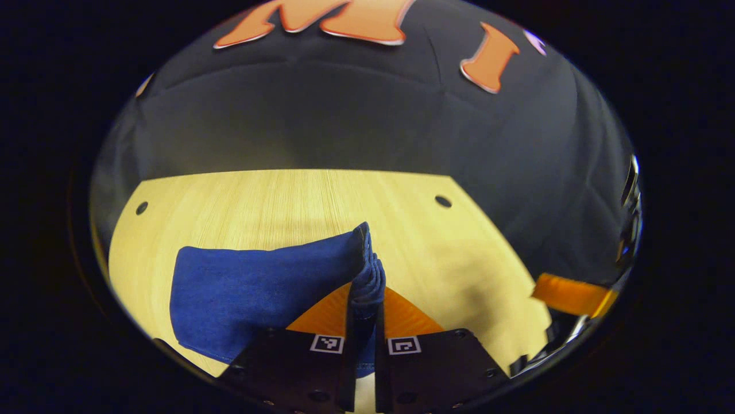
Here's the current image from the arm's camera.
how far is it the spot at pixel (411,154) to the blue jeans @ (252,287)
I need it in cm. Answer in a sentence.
The Euclidean distance from the spot at pixel (411,154) to the blue jeans @ (252,287) measures 40.6 cm.
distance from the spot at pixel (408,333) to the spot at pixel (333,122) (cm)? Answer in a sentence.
The Euclidean distance from the spot at pixel (408,333) to the spot at pixel (333,122) measures 34.6 cm.
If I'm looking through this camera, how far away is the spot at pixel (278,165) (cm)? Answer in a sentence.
Seen from the camera, the spot at pixel (278,165) lies at a depth of 34.0 cm.
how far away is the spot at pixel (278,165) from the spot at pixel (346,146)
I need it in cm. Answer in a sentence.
The distance of the spot at pixel (346,146) from the spot at pixel (278,165) is about 14.8 cm.
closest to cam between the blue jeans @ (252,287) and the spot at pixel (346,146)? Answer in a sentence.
Comparing the blue jeans @ (252,287) and the spot at pixel (346,146), the smaller distance from the camera belongs to the blue jeans @ (252,287).
